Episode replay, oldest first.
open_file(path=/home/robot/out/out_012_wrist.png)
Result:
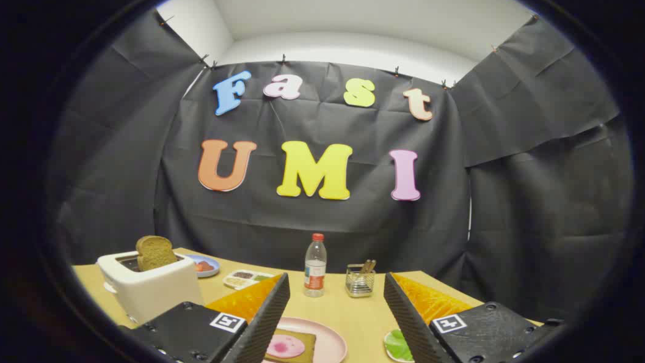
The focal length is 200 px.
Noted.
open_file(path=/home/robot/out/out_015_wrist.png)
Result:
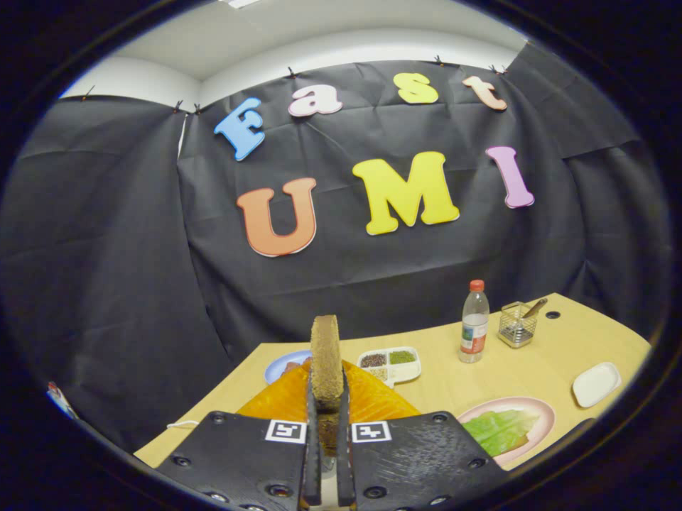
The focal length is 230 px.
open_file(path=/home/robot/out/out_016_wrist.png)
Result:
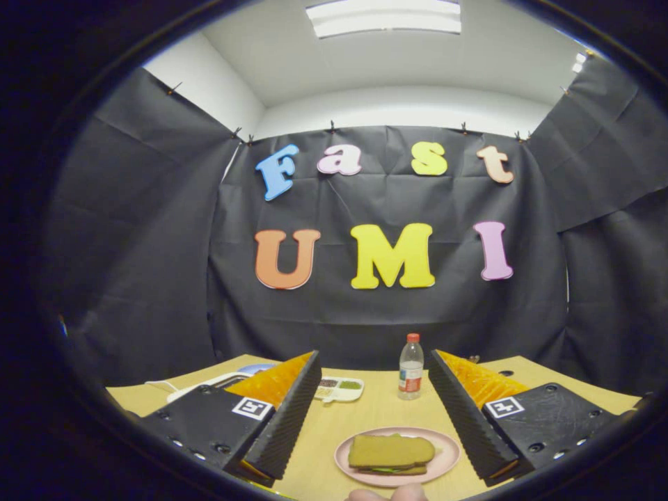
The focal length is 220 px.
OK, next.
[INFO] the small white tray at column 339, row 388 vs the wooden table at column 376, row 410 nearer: The wooden table.
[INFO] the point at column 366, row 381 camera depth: 61.3 cm.
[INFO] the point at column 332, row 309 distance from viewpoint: 91.0 cm.
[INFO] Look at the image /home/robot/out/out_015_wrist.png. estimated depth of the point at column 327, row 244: 82.3 cm.
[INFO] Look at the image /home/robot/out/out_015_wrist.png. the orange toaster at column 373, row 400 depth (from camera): 8.5 cm.
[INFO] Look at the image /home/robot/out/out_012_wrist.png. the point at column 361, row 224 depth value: 91.4 cm.
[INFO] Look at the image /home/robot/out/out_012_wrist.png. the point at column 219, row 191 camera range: 89.7 cm.
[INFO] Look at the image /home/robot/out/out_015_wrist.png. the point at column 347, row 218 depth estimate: 81.7 cm.
